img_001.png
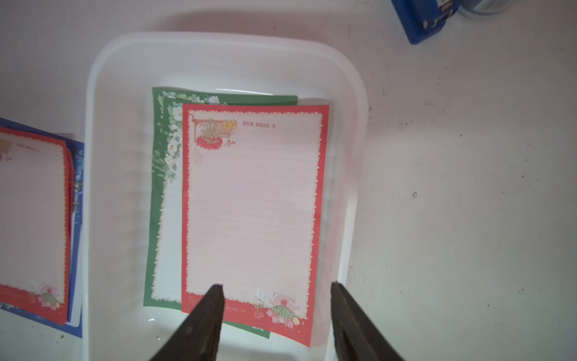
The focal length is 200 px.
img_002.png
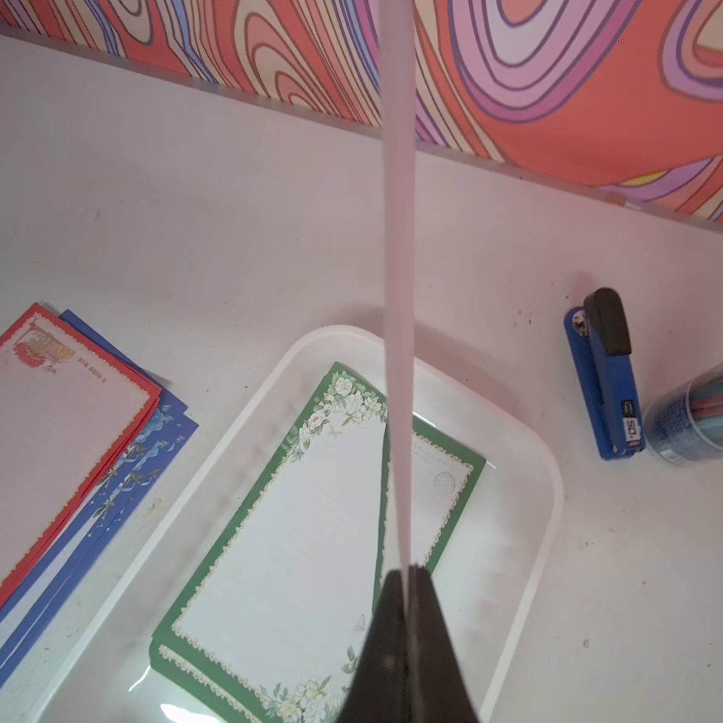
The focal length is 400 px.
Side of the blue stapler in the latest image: right.
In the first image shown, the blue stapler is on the right.
